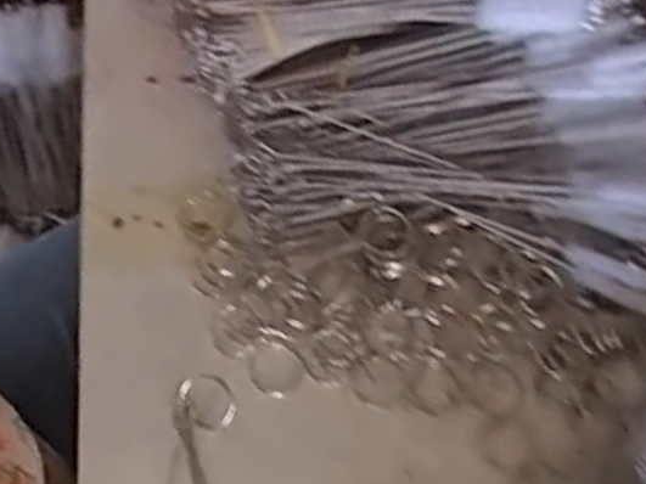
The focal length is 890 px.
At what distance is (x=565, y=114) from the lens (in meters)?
0.444

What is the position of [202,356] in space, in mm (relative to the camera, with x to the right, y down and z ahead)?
(-55, 52, 407)

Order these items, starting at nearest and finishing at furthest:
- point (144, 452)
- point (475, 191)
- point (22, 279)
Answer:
point (144, 452) → point (475, 191) → point (22, 279)

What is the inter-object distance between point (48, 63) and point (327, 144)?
467 mm

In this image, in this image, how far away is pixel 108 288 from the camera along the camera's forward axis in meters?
0.425

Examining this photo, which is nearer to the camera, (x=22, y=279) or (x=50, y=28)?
(x=22, y=279)

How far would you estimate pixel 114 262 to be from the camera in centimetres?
43.3

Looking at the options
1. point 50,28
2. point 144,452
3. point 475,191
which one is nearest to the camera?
point 144,452

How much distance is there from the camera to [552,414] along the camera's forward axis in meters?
0.397

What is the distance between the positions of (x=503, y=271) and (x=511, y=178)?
0.151 ft

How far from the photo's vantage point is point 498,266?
0.426 meters

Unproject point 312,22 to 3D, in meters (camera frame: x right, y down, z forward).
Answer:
(-0.006, -0.117, 0.470)

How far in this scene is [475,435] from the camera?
1.288ft

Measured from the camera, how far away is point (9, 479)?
343 mm

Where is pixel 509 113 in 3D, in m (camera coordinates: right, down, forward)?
(0.093, -0.065, 0.446)

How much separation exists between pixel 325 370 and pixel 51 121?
1.659ft

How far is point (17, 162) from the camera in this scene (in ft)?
2.642

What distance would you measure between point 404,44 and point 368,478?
22.2 cm

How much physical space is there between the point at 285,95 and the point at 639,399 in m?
0.220

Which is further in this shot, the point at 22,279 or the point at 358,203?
the point at 22,279

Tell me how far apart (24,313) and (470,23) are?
0.293 metres

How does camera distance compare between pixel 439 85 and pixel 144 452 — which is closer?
pixel 144 452

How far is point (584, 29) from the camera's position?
1.459 ft
